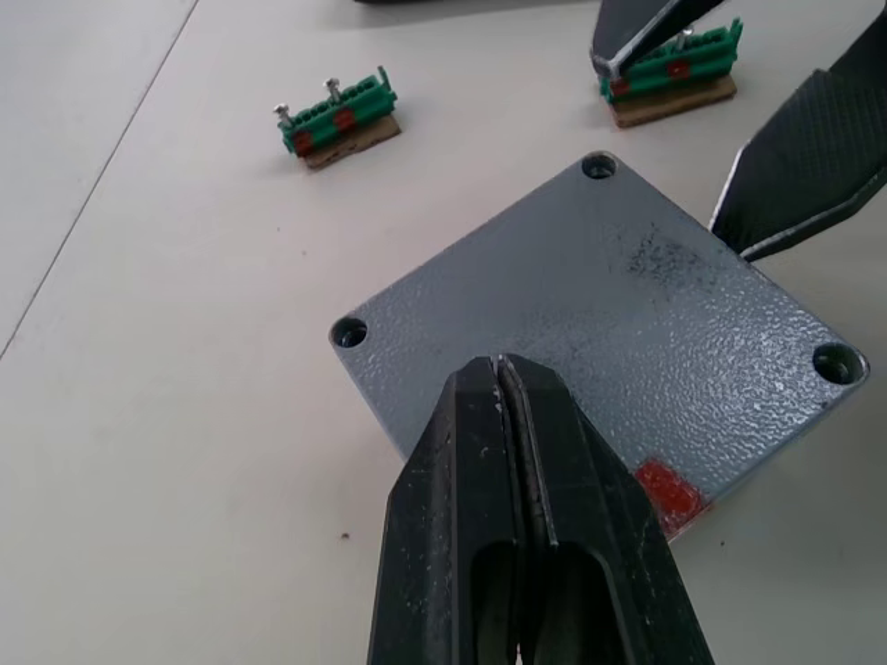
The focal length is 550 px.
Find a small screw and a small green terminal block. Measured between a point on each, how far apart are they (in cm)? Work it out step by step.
Small screw: at (330, 83), depth ≈ 21.2 cm
Small green terminal block: at (355, 107), depth ≈ 21.5 cm
Offset across the image ≈ 1.2 cm
Depth offset = 21.5 - 21.2 = 0.3 cm
Straight-line distance = √(offset across the image² + depth offset²) = √(1.2² + 0.3²) = 1.2 cm
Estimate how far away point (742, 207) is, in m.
0.111
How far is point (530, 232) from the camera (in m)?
0.123
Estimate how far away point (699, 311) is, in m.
0.106
